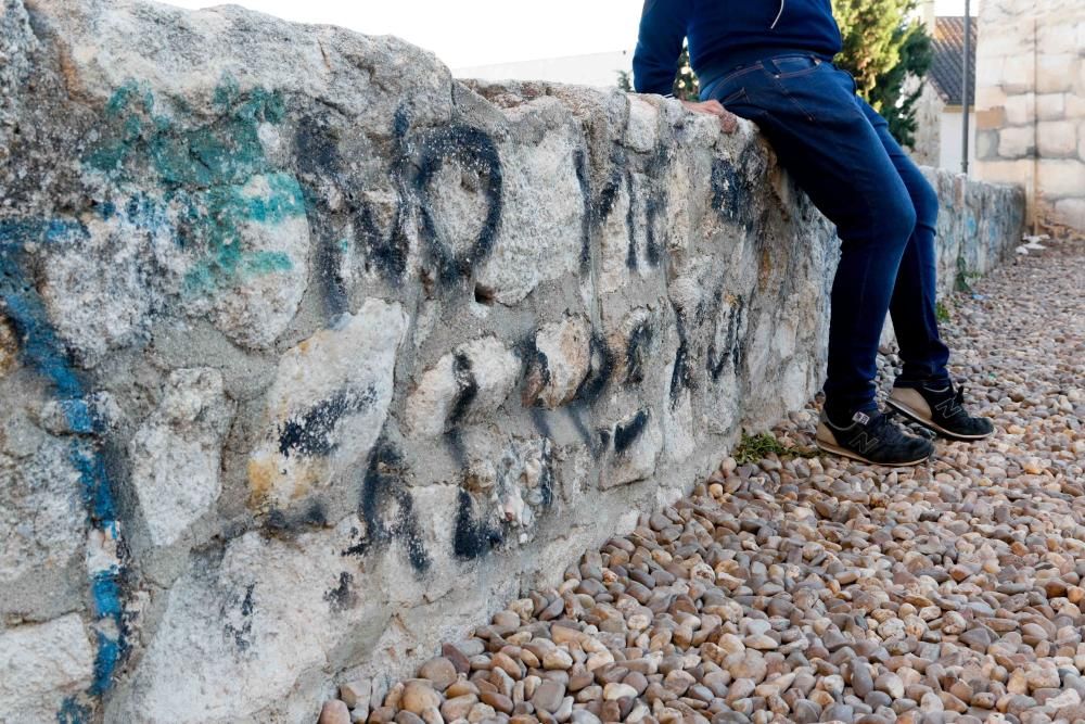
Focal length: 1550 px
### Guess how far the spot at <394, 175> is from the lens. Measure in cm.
232.5 cm

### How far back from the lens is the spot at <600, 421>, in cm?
284.0 cm

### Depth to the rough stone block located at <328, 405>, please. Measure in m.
2.244 m

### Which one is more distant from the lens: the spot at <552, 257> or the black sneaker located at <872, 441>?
the black sneaker located at <872, 441>

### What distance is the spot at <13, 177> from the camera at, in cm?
191.2 cm

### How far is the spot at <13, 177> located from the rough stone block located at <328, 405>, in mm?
559 mm

